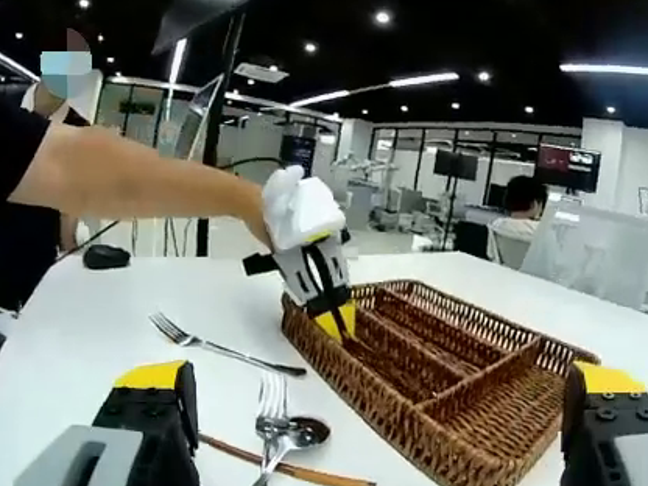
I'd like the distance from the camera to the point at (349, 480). roughly 19.9 centimetres
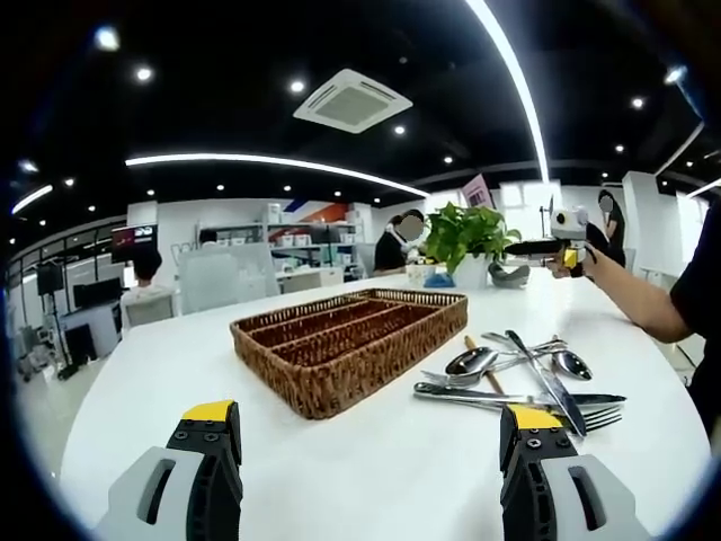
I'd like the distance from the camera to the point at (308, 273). roughly 291.9 centimetres
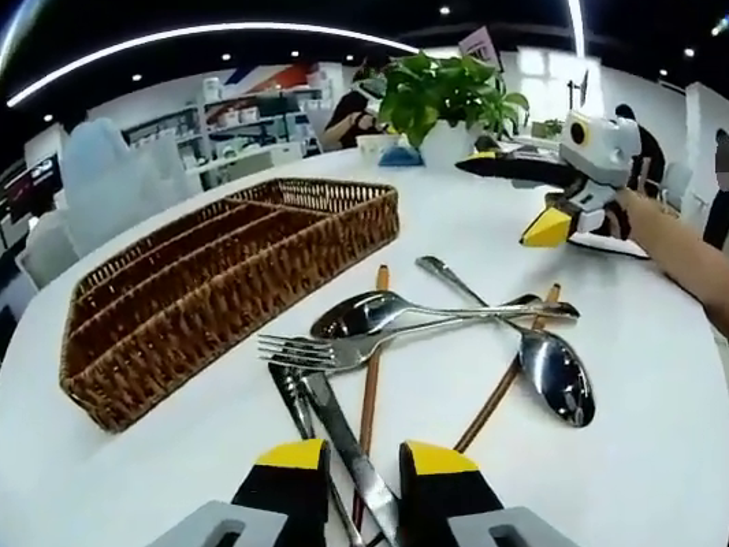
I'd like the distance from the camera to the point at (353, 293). roughly 23.0 centimetres
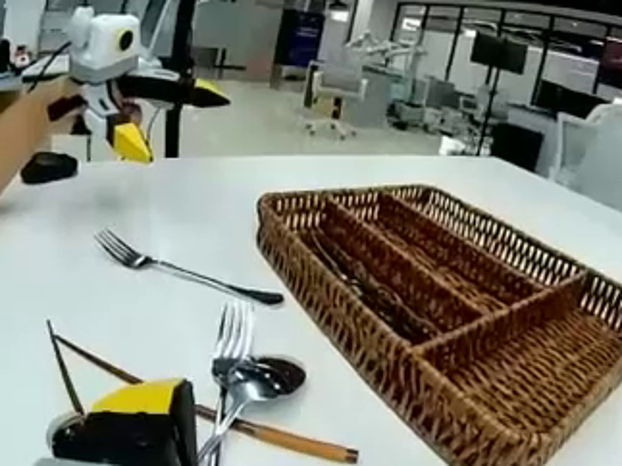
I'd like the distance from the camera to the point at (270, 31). roughly 545.1 centimetres
